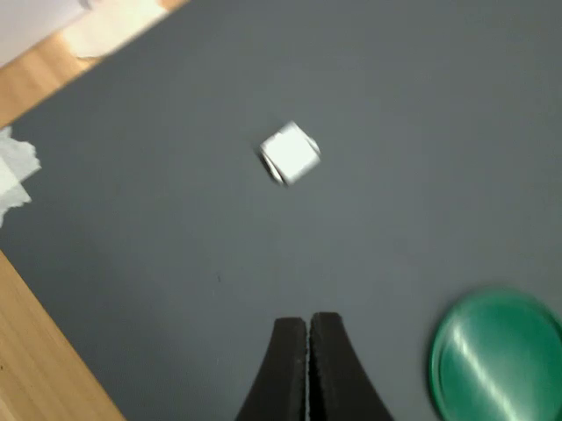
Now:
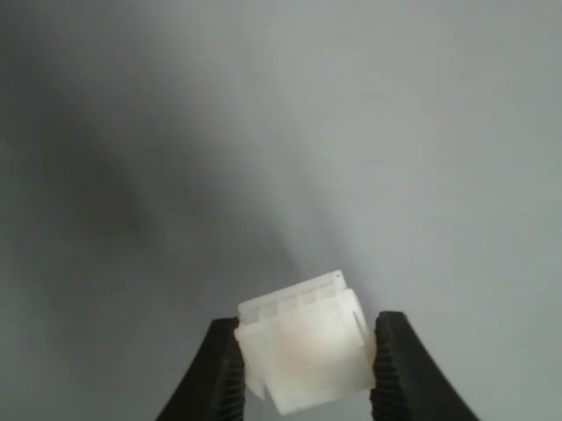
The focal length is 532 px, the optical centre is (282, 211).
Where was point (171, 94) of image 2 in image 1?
[237, 93]
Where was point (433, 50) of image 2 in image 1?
[351, 58]
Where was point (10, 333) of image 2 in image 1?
[173, 218]
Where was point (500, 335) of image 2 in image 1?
[427, 189]
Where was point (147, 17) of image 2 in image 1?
[222, 64]
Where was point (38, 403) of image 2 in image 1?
[188, 257]
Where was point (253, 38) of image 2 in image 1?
[270, 64]
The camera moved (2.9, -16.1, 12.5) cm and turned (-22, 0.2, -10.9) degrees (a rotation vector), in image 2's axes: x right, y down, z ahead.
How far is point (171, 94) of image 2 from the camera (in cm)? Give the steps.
Same point in image 1: (237, 93)
Lens distortion: small
Without the rotation = (237, 93) rotated by (22, -0.2, 10.9) degrees = (276, -162)
Shift in y = -162 - 94 = -256 px
Pixels from centre = -162 - 211 = -373 px
Depth = (focal length * move down - pixels from centre * move ahead) / shift = (532 * (-16.1) - (-373) * 12.5) / (-256) = (-8565.2 - (-4662.5)) / (-256) = -3902.7 / (-256) = 15.2 cm
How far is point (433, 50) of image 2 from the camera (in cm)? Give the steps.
Same point in image 1: (351, 58)
Lens distortion: small
Without the rotation = (351, 58) rotated by (22, -0.2, 10.9) degrees = (419, -182)
Shift in y = -182 - 50 = -232 px
Pixels from centre = -182 - 211 = -393 px
Depth = (focal length * move down - pixels from centre * move ahead) / shift = (532 * (-16.1) - (-393) * 12.5) / (-232) = (-8565.2 - (-4912.5)) / (-232) = -3652.7 / (-232) = 15.7 cm
